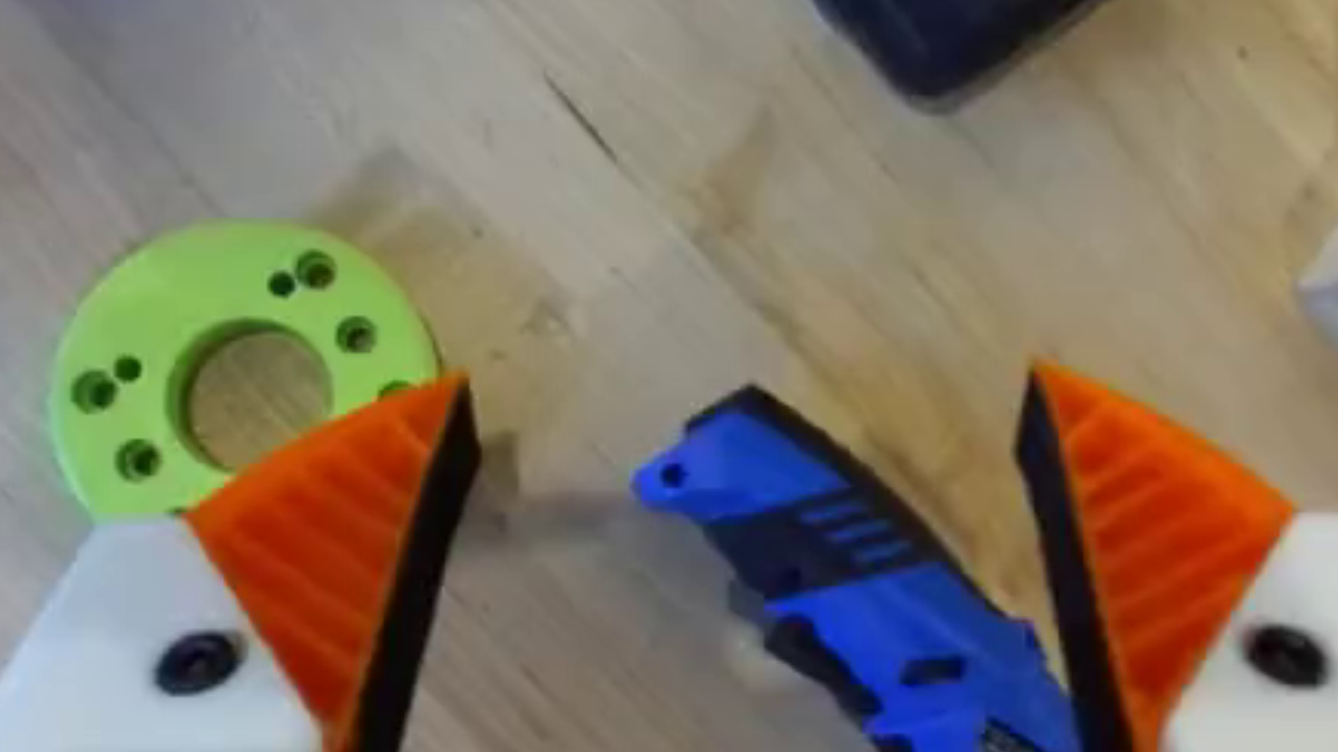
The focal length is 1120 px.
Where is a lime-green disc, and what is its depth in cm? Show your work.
Pixel: (234, 280)
Edges: (52, 436), (375, 266)
Apparent span = √((375 - 52)² + (436 - 266)²) = 365 px
Real span ≈ 8.3 cm
Distance from the camera = focal length · real span / apparent span = 1120 · 8.3 / 365 = 25.5 cm
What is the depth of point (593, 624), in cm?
30.6
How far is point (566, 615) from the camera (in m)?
0.304
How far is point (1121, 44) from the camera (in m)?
0.369
